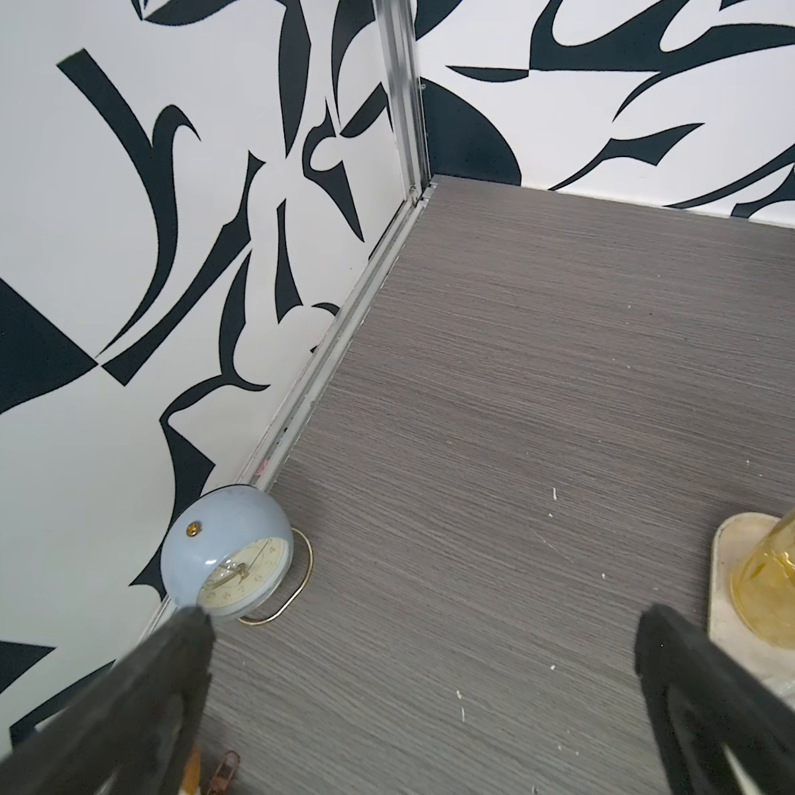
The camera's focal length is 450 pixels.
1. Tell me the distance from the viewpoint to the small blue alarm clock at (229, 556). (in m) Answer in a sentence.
The camera is separated from the small blue alarm clock at (229, 556) by 0.295 metres.
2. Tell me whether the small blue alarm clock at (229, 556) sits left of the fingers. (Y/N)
Y
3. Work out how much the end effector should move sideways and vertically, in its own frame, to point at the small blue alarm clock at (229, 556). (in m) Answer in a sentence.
In the gripper's frame, pointing the fingers straight at the small blue alarm clock at (229, 556) calls for a shift of 0.121 metres to the left and 0.140 metres down.
